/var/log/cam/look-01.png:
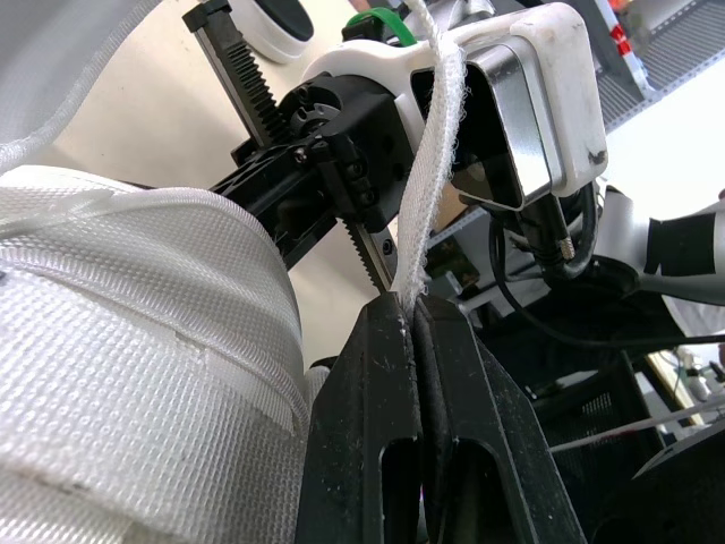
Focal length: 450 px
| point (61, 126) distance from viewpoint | 0.13 m |
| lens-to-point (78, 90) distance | 0.13 m |
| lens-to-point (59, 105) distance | 0.13 m |
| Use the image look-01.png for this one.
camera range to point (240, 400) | 0.09 m |
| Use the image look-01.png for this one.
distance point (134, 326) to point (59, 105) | 0.09 m |
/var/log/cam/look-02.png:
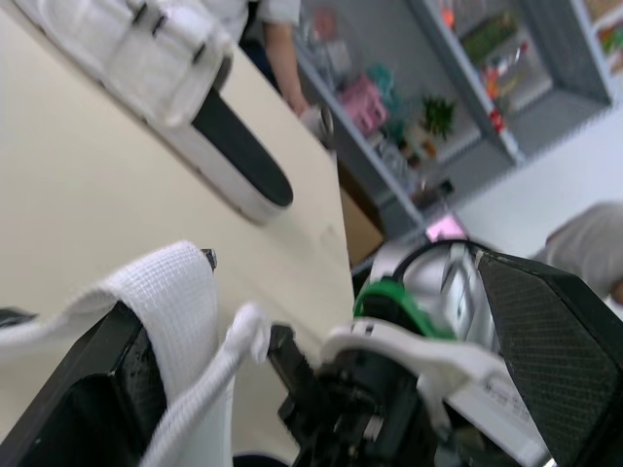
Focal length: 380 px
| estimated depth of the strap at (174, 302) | 0.07 m |
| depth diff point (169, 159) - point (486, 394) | 0.13 m |
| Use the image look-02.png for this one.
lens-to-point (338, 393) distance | 0.16 m |
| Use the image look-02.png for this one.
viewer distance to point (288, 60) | 1.05 m |
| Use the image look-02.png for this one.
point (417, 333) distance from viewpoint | 0.17 m |
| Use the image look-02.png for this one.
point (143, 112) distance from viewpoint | 0.26 m |
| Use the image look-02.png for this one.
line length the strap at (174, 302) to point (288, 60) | 1.09 m |
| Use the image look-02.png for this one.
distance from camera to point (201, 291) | 0.09 m |
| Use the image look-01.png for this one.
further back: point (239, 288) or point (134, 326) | point (239, 288) |
